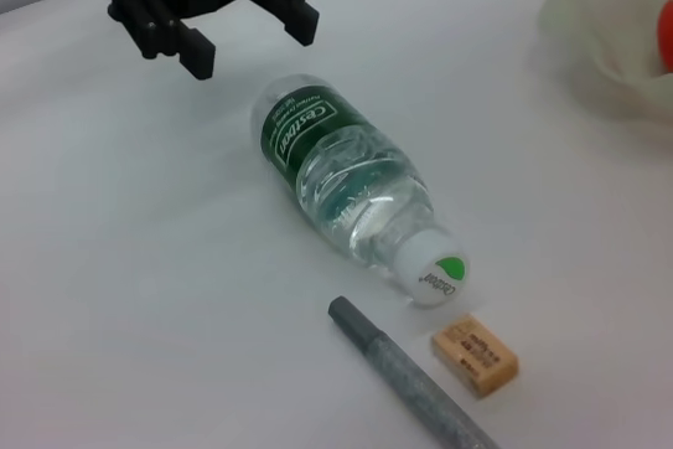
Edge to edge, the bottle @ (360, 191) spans 5.8 cm.
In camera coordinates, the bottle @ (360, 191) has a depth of 36.9 cm.
